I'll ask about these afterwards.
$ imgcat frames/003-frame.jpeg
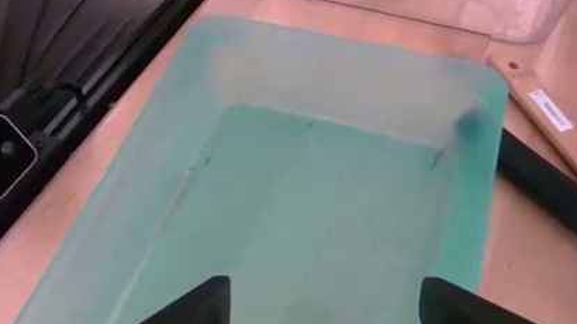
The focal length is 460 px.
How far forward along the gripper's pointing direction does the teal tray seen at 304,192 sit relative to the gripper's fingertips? 191 mm.
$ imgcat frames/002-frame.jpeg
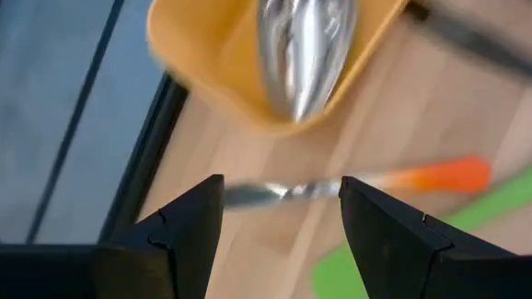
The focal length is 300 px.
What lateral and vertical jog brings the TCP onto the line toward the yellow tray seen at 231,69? 30 mm to the left, 21 mm up.
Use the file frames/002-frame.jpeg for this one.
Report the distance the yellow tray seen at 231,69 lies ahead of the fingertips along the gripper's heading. 172 mm.
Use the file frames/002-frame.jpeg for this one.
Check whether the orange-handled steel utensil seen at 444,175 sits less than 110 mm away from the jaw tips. No.
